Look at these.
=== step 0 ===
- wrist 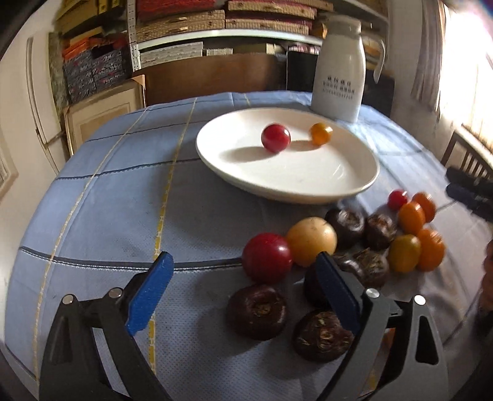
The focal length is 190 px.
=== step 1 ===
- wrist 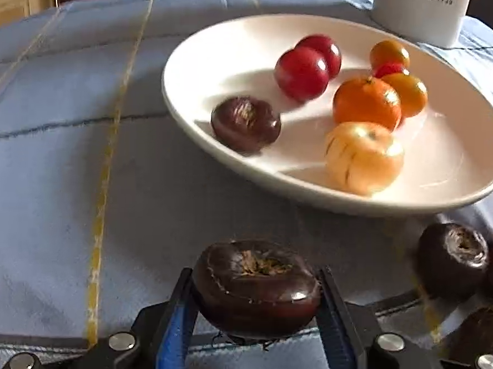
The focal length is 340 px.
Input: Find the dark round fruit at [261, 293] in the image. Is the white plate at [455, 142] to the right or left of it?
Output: Right.
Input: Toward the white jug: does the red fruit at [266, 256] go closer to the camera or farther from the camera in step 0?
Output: Farther.
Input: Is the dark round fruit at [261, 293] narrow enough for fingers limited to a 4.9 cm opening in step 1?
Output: Yep.
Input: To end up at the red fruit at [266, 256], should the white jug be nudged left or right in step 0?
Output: Left.
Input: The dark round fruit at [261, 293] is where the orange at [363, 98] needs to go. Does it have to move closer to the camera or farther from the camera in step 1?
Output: Closer.
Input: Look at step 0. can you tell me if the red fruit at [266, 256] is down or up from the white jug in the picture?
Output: Down.
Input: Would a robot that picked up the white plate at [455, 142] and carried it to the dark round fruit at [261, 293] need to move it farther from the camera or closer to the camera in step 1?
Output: Closer.
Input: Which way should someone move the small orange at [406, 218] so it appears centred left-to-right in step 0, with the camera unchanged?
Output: Left.
